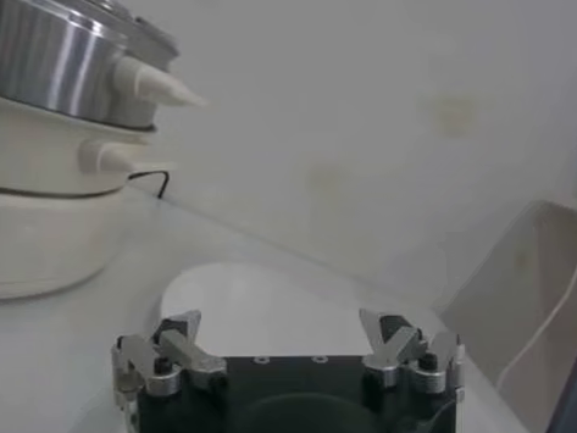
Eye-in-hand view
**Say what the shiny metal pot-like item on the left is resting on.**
A cream-coloured piece with a handle

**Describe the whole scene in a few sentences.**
A black gripper with metal jaws reaches over a white surface, with a flat, pale, rounded object just beyond it. On the left is a stack of rounded cookware with handles, its top part shiny metal and its lower parts cream-coloured. Behind is a plain pale wall with a few faint yellowish stains.

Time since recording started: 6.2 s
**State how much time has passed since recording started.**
6.2 s have passed since recording started.

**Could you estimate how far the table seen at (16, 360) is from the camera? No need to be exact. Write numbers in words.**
twenty-four centimetres

